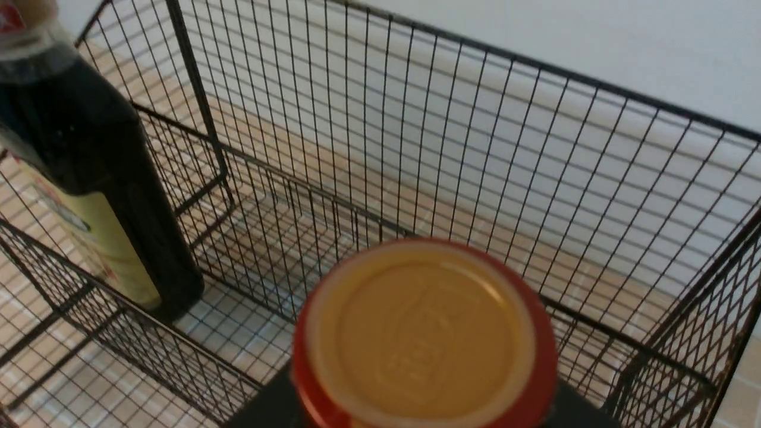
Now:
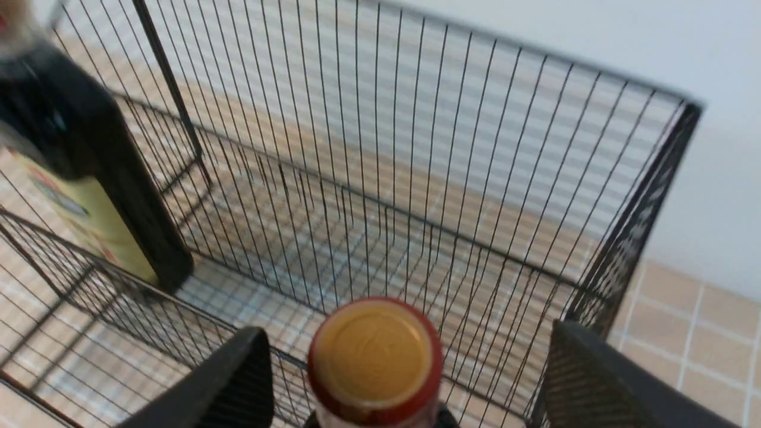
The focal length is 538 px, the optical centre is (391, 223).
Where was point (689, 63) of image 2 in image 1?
out of view
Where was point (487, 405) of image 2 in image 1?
out of view
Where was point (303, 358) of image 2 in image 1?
hidden
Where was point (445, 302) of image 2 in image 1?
hidden
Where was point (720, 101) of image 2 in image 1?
out of view
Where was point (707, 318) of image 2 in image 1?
out of view
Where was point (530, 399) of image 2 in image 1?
out of view
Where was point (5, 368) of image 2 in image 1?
out of view
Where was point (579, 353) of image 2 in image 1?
on the gripper
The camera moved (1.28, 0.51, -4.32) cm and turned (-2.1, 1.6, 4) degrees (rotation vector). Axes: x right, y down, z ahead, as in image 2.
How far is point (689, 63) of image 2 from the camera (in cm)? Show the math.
In image 1: out of view, so can't triangulate
Estimated depth ~ 35.0 cm
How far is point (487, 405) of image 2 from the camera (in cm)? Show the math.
In image 1: out of view, so can't triangulate
Estimated depth ~ 42.0 cm
